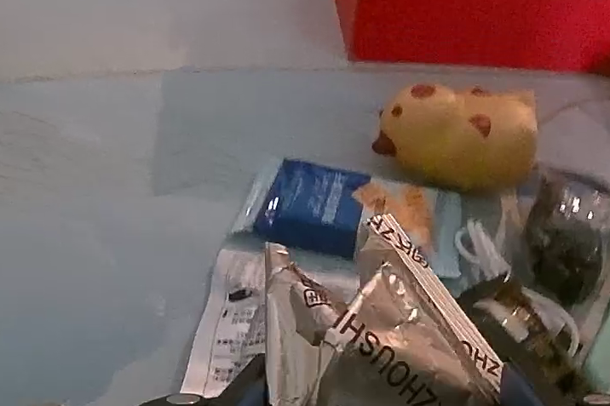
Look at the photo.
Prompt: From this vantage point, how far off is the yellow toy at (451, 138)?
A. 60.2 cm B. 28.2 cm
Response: B. 28.2 cm

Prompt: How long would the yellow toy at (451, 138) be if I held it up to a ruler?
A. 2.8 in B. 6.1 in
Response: A. 2.8 in

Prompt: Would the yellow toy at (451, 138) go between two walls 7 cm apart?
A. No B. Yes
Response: B. Yes

